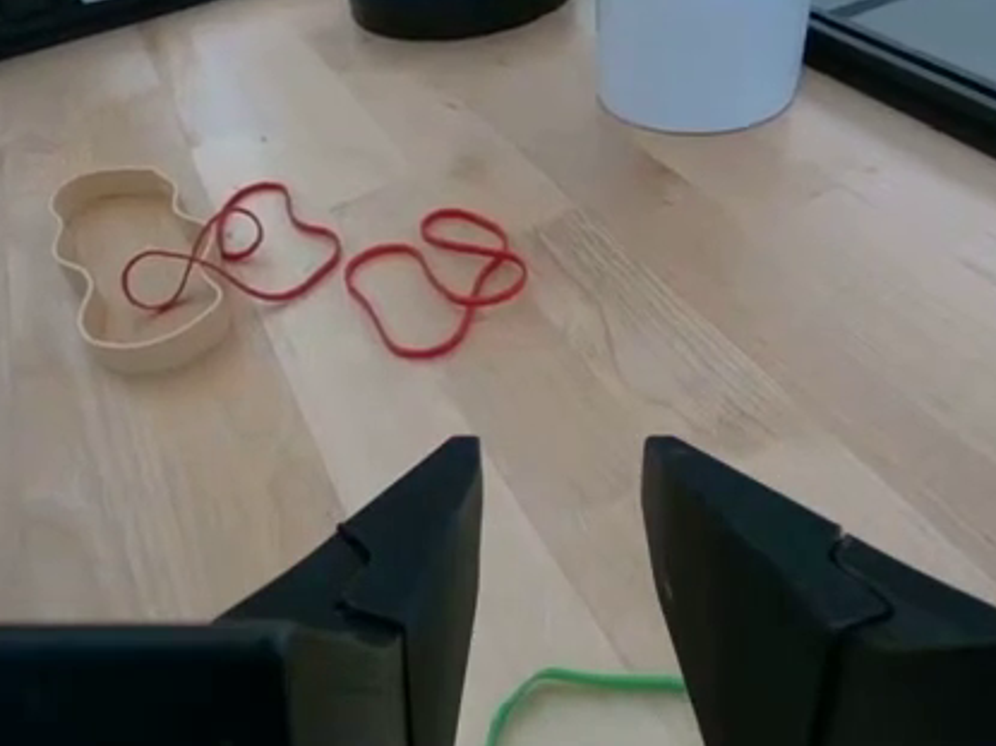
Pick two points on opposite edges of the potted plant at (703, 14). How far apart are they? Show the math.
Actual span ≈ 9.1 cm
Edge pixels: (598, 14), (807, 14)
Span in the image = 807 − 598 = 209 px
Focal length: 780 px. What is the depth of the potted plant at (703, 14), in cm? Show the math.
Distance from the camera = focal length × actual span ÷ span in the image = 780 × 9.1 ÷ 209 = 34.0 cm
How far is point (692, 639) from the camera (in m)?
0.087
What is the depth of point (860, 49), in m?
0.367
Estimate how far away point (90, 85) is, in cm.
48.2
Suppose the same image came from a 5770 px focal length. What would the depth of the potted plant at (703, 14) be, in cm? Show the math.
Distance from the camera = focal length × actual span ÷ span in the image = 5770 × 9.1 ÷ 209 = 251.2 cm
